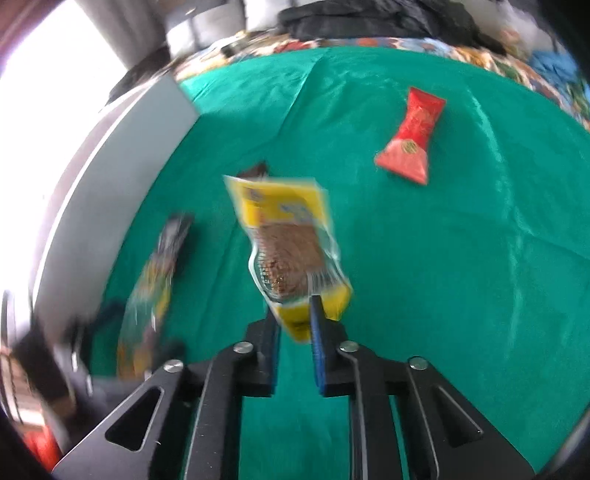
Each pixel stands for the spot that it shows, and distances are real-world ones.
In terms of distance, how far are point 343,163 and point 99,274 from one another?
33.3 centimetres

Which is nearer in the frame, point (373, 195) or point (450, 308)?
point (450, 308)

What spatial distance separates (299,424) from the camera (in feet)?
0.434

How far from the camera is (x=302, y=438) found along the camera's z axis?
12.6 cm

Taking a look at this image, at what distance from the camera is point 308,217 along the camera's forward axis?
13.0 centimetres

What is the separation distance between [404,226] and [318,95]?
0.737 ft

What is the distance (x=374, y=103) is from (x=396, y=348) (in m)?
0.271

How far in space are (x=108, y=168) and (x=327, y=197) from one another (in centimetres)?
26.4

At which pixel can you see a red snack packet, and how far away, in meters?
[412,140], 0.177 meters

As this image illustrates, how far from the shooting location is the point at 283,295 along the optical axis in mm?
125

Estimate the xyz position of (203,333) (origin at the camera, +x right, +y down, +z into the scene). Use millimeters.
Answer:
(-79, 80, 183)

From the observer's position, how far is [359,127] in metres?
0.224

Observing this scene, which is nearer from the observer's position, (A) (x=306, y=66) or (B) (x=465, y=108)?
(B) (x=465, y=108)

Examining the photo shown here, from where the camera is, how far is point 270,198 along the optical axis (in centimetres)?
12.5

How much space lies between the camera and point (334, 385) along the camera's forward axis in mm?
64

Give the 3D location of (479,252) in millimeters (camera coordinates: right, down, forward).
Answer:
(154, 6, 141)

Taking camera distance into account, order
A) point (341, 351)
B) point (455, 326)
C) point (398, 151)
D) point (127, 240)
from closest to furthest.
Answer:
point (341, 351) < point (455, 326) < point (398, 151) < point (127, 240)

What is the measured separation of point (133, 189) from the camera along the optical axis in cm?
25.5
